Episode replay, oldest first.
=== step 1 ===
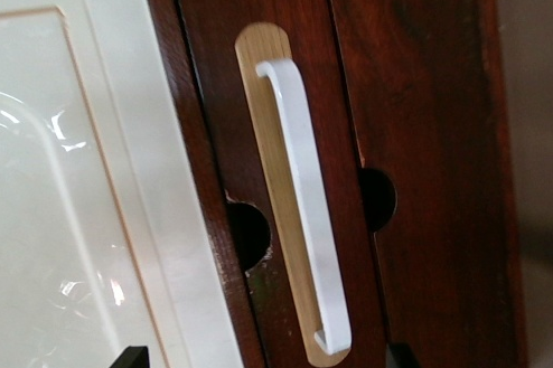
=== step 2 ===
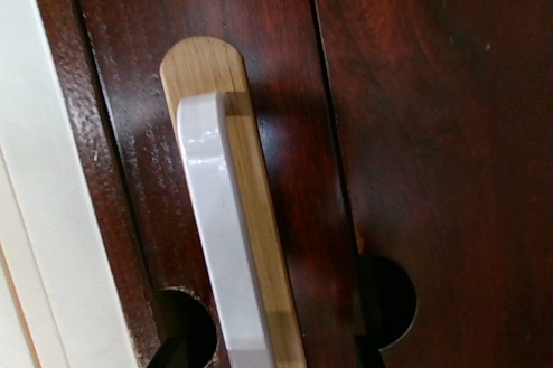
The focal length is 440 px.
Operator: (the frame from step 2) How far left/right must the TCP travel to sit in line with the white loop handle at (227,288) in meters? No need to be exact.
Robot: left: 0.01 metres
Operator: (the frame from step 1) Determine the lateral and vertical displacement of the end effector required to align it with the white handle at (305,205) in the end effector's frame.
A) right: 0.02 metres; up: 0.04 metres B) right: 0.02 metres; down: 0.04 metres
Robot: A
